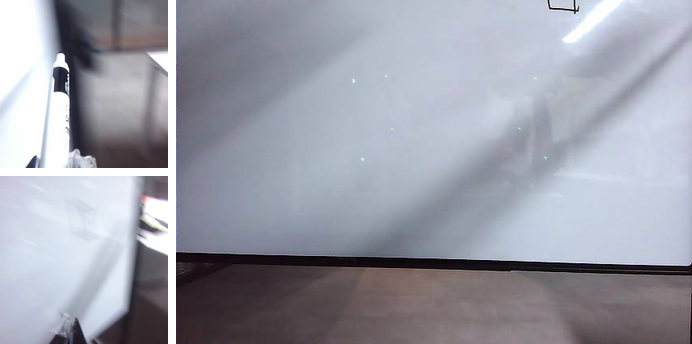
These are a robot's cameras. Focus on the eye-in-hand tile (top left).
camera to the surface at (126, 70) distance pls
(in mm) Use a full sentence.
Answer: The surface at (126, 70) lies at roughly 2349 millimeters from the camera.
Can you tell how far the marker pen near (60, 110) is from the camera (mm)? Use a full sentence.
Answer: The estimated depth of the marker pen near (60, 110) from the camera is 110 millimeters.
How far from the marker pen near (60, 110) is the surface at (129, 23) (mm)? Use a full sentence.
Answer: The 3D distance between the surface at (129, 23) and the marker pen near (60, 110) comes to 2660 millimeters.
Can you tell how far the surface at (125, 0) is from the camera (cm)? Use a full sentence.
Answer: The surface at (125, 0) sits 242 centimeters from the camera.
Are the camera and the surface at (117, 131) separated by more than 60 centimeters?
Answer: yes
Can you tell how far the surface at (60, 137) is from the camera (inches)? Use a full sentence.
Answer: The camera is separated from the surface at (60, 137) by 4 inches.
